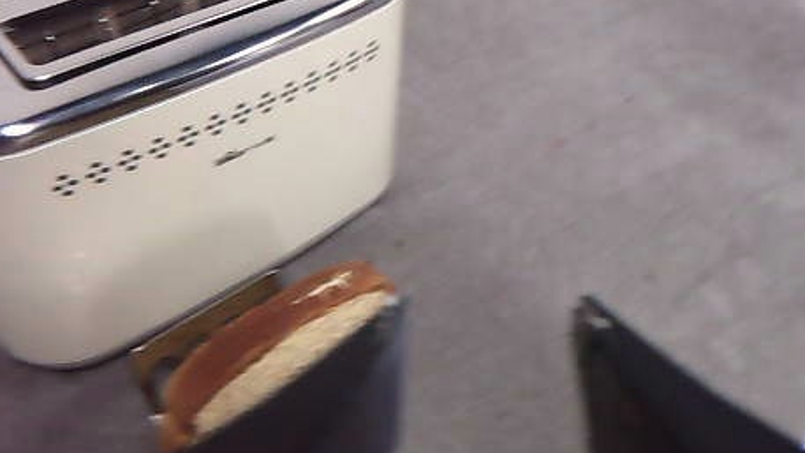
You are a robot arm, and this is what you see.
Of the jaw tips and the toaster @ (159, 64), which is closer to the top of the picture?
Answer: The toaster @ (159, 64)
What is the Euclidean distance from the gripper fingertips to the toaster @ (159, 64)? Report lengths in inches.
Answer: Approx. 10.1 in
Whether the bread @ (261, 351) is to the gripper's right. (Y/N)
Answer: N
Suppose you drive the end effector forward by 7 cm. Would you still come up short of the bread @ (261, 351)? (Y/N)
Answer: Y
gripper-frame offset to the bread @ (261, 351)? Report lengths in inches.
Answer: 3.3 in left; 3.7 in down; 5.3 in forward
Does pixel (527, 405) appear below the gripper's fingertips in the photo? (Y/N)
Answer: Y
